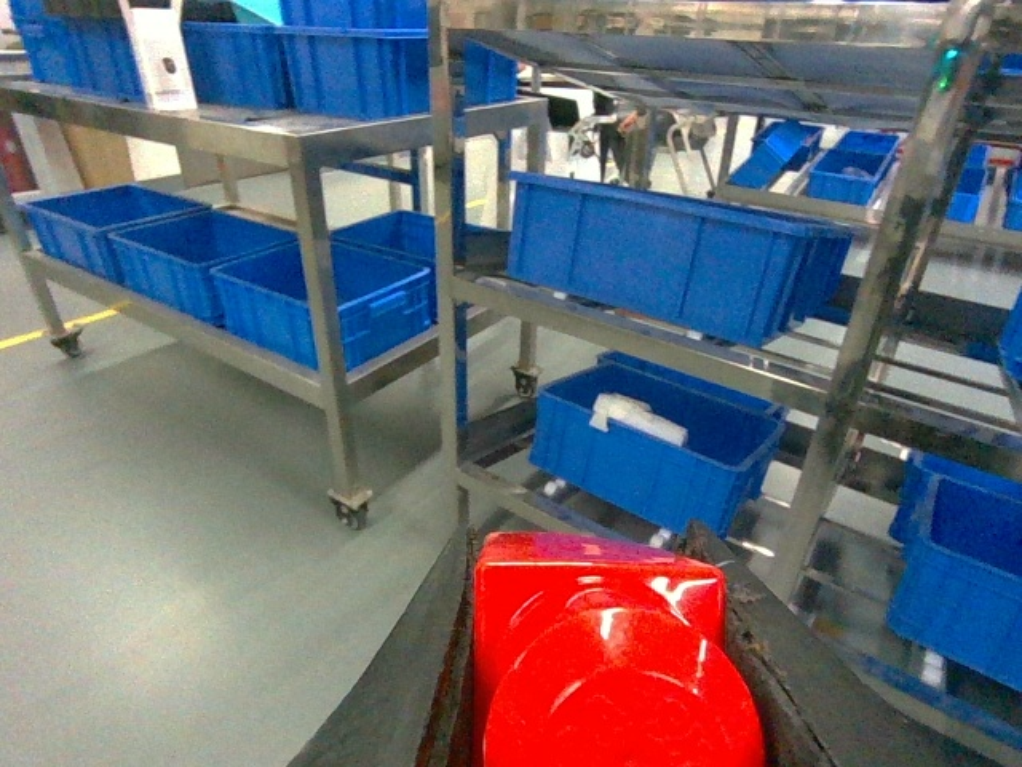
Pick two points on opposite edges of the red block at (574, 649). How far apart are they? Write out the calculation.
True size ≈ 2.8 cm
Endpoints: (471, 649), (725, 649)
Size in pixels = 725 − 471 = 254 px
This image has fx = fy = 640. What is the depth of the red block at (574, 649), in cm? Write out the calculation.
Distance = focal length × true size / size in pixels = 640 × 2.8 / 254 = 7.1 cm
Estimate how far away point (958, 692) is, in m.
1.008
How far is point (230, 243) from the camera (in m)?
1.962
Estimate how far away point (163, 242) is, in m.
1.882
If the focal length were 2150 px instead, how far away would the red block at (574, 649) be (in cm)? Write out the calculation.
Distance = focal length × true size / size in pixels = 2150 × 2.8 / 254 = 23.7 cm
